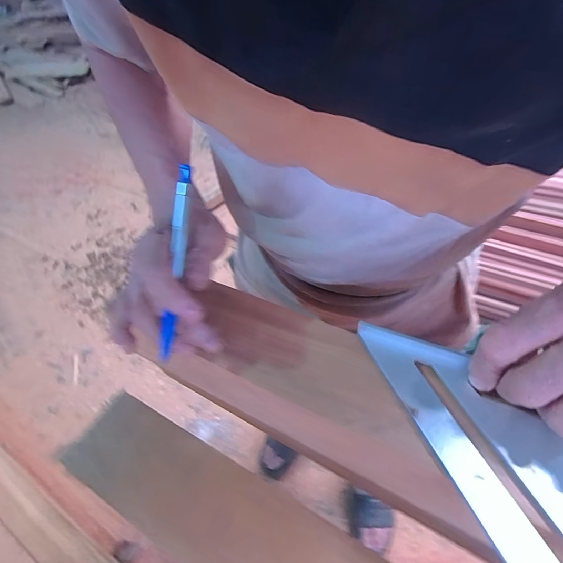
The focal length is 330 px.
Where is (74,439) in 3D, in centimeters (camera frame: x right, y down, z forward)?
(-68.4, 52.1, 107.6)

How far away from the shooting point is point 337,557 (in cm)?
23.0

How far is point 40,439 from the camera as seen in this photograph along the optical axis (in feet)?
3.40

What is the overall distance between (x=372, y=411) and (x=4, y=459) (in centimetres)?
116.8

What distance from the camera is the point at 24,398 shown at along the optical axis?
1172 mm

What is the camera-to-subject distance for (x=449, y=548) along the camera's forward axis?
2.702 ft

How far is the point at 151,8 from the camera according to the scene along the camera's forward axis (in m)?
0.19

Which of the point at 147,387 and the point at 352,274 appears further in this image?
the point at 147,387

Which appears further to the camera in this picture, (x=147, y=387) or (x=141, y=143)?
(x=147, y=387)

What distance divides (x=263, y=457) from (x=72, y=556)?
1.641 feet

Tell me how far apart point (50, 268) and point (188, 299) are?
1885mm

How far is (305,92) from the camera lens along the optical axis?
0.630 feet

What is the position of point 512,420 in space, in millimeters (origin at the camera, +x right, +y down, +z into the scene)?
(154, 93, 218)

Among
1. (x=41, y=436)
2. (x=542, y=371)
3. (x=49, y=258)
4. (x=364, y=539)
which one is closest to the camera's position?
(x=542, y=371)

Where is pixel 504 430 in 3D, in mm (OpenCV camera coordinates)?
(147, 98, 216)

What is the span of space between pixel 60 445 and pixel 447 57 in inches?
51.95

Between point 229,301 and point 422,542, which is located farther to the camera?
point 422,542

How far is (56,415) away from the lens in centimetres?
113.2

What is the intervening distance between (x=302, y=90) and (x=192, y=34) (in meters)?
0.07

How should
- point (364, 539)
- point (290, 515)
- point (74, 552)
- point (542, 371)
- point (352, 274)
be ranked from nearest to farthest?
point (542, 371), point (290, 515), point (352, 274), point (74, 552), point (364, 539)

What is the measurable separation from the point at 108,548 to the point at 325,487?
1.844 feet

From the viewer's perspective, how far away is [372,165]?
231 millimetres

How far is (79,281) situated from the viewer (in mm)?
1573
